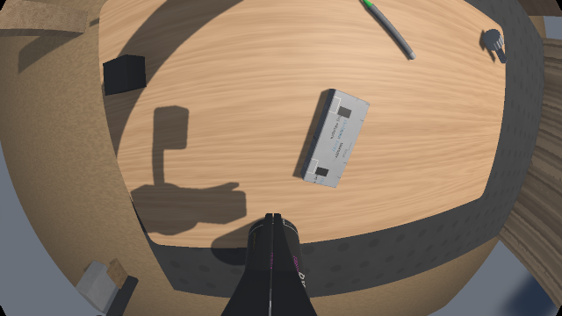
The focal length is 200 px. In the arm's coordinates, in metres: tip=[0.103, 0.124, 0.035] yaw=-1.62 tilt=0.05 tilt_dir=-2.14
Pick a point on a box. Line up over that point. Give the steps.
Box: pixel (334, 138)
Going straight down, the gripper lands at: (271, 165)
Gap right in the picture ≈ 0.059 m
Gap up in the picture ≈ 0.039 m
Picture right, in the arm's axes = (cos(yaw), sin(yaw)) = (cos(-1.62), sin(-1.62)) = (-0.049, -0.999)
Picture up, in the arm's axes = (-sin(yaw), cos(yaw)) = (0.999, -0.049)
Move = gap right × picture right + gap up × picture up = 0.059 × (-0.049, -0.999) + 0.039 × (0.999, -0.049) = (0.036, -0.061) m
Target = tip + move = (0.103, 0.124) + (0.036, -0.061) = (0.139, 0.063) m
Length of the move = √(0.036² + (-0.061)²) = 0.071 m
Already lined up (within 0.02 m)? 0.071 ≥ 0.02, so no
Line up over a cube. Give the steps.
Cube: pixel (124, 74)
Going straight down, the gripper lands at: (271, 165)
Gap right in the picture ≈ -0.145 m
Gap up in the picture ≈ 0.106 m
Picture right, in the arm's axes = (cos(yaw), sin(yaw)) = (cos(-1.62), sin(-1.62)) = (-0.049, -0.999)
Picture up, in the arm's axes = (-sin(yaw), cos(yaw)) = (0.999, -0.049)
Move = gap right × picture right + gap up × picture up = -0.145 × (-0.049, -0.999) + 0.106 × (0.999, -0.049) = (0.113, 0.140) m
Target = tip + move = (0.103, 0.124) + (0.113, 0.140) = (0.216, 0.264) m
Length of the move = √(0.113² + 0.140²) = 0.180 m
Already lined up (within 0.02 m)? 0.180 ≥ 0.02, so no
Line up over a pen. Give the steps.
Pen: pixel (390, 29)
Going straight down, the gripper lands at: (271, 165)
Gap right in the picture ≈ 0.121 m
Gap up in the picture ≈ 0.161 m
Picture right, in the arm's axes = (cos(yaw), sin(yaw)) = (cos(-1.62), sin(-1.62)) = (-0.049, -0.999)
Picture up, in the arm's axes = (-sin(yaw), cos(yaw)) = (0.999, -0.049)
Move = gap right × picture right + gap up × picture up = 0.121 × (-0.049, -0.999) + 0.161 × (0.999, -0.049) = (0.155, -0.129) m
Target = tip + move = (0.103, 0.124) + (0.155, -0.129) = (0.258, -0.005) m
Length of the move = √(0.155² + (-0.129)²) = 0.202 m
Already lined up (within 0.02 m)? 0.202 ≥ 0.02, so no
